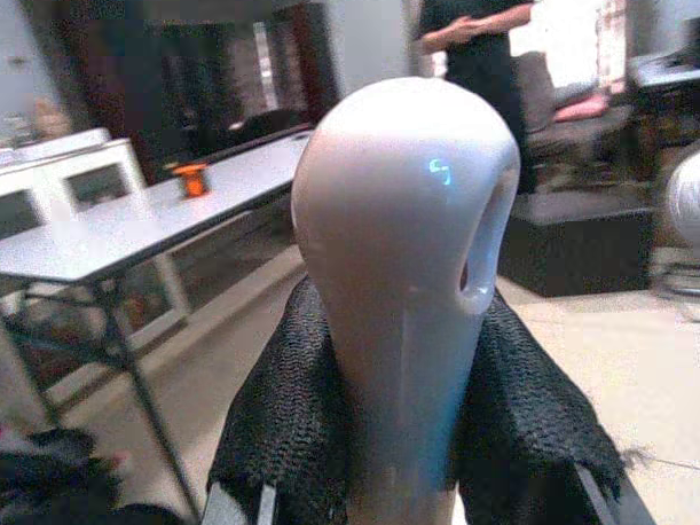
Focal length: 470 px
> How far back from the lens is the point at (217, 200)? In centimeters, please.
It's about 104.7 cm away.
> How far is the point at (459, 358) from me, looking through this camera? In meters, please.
It's roughly 0.060 m from the lens.
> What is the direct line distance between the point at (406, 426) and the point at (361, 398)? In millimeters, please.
About 7 mm.
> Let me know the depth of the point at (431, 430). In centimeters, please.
The point at (431, 430) sits about 6.5 cm away.
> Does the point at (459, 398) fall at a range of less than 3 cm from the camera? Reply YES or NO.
NO
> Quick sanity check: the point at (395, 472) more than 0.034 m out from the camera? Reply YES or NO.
YES
